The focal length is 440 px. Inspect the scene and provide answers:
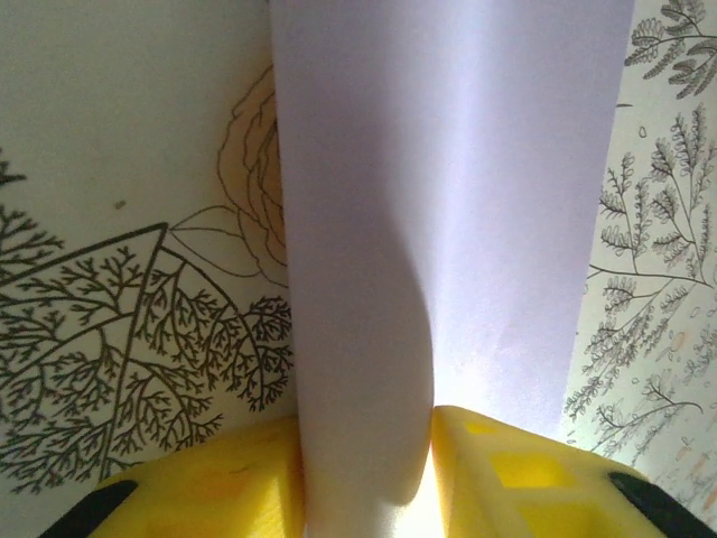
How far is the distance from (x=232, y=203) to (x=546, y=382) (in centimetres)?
10.9

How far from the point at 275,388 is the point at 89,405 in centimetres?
3.1

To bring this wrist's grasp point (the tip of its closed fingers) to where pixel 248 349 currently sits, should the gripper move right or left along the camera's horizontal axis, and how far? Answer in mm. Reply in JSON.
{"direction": "left", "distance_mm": 22}

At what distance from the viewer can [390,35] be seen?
0.07m

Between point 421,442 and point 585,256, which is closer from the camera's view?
point 421,442

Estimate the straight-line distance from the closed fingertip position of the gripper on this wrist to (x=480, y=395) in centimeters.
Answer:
3.6

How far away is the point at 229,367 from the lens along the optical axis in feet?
0.26

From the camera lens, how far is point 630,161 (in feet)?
0.39

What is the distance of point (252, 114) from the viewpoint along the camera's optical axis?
0.218 feet

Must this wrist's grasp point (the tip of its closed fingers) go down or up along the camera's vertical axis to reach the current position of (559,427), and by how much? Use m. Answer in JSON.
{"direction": "down", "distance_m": 0.020}

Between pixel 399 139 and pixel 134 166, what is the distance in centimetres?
4.1

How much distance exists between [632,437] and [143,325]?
19.9 cm

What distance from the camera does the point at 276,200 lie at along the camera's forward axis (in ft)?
0.24

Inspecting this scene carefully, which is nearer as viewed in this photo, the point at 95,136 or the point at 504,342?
the point at 95,136

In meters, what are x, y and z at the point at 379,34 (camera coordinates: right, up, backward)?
(0.003, 0.036, -0.067)

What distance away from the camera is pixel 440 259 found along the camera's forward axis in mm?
88

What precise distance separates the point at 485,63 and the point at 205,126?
2.13 inches

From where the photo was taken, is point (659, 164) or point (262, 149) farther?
point (659, 164)

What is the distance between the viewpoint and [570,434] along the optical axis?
15.4cm

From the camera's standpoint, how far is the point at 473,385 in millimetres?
112

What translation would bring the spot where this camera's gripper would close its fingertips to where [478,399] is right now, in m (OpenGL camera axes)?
(0.029, 0.000, -0.021)

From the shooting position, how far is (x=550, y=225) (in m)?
0.11

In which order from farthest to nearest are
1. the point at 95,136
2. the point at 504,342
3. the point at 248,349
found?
the point at 504,342, the point at 248,349, the point at 95,136

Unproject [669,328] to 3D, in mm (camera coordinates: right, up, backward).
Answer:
(120, -23, -168)

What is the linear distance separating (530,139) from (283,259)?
0.06 m

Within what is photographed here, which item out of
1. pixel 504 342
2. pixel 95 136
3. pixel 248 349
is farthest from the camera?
pixel 504 342

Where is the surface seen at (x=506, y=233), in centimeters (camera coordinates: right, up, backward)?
(3.4, 0.8, -10.1)
